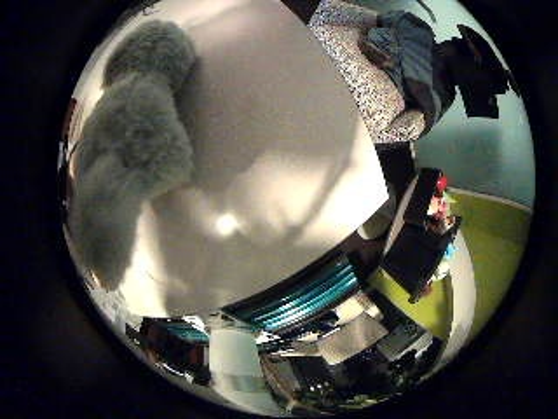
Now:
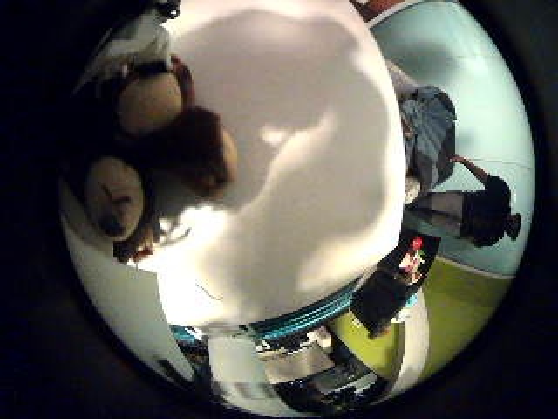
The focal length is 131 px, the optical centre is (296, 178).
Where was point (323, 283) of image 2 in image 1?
[246, 269]
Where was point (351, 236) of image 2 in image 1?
[247, 201]
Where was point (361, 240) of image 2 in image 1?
[277, 203]
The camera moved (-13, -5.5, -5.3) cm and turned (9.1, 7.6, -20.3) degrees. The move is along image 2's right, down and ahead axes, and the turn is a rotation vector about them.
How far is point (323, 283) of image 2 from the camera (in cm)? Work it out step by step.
Match in image 1: (246, 269)
Lens distortion: too large to triangulate
Estimated depth ≈ 13.9 cm
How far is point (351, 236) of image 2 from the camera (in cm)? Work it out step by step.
Match in image 1: (247, 201)
Lens distortion: too large to triangulate
Estimated depth ≈ 14.8 cm
